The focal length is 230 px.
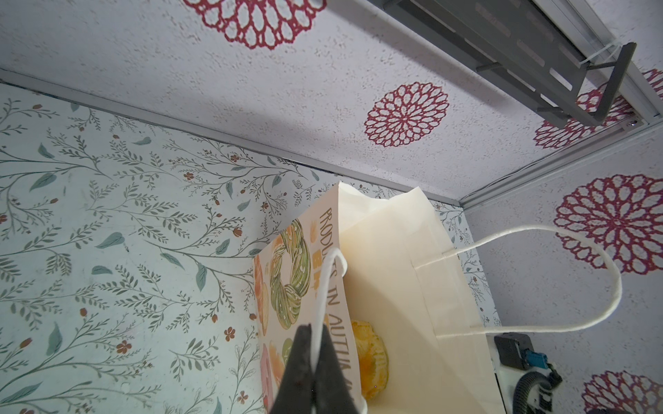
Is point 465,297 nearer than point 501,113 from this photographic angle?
Yes

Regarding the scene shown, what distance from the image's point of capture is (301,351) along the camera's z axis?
77 mm

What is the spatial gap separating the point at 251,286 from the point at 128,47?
1.296 feet

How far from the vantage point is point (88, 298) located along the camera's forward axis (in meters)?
0.295

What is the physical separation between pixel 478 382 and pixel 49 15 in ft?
2.076

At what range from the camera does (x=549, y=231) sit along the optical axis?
2.046ft

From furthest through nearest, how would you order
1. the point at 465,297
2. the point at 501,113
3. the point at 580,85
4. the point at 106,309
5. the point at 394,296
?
1. the point at 501,113
2. the point at 580,85
3. the point at 106,309
4. the point at 394,296
5. the point at 465,297

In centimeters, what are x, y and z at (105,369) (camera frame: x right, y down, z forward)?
(-24.8, 18.6, 27.7)

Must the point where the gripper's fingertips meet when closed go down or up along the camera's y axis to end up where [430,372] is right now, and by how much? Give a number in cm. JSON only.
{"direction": "down", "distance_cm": 10.2}

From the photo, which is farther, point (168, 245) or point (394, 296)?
point (168, 245)

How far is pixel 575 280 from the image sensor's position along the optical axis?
56.8 centimetres

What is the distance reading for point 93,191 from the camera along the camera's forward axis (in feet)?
1.122

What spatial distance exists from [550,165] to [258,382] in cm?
85.0

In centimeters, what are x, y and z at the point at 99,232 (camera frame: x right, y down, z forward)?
(-30.0, 3.7, 32.6)

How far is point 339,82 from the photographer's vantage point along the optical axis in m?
0.421

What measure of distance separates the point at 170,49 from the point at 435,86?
0.461m

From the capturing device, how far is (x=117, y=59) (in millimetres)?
364

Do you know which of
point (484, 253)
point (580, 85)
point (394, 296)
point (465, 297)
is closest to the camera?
point (465, 297)

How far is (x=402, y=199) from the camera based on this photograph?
243 mm

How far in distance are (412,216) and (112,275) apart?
1.288 feet

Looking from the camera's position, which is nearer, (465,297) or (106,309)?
(465,297)

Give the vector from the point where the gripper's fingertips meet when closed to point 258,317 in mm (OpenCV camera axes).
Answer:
(-81, 110, 260)

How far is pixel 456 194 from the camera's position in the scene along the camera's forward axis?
799 millimetres

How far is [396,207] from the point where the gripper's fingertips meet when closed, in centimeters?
18.7

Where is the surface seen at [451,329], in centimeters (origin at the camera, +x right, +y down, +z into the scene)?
(13.2, 11.0, 21.7)

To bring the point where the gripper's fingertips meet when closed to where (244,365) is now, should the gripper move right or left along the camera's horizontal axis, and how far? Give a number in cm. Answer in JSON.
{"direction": "left", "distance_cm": 9.9}

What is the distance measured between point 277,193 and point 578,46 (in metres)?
0.530
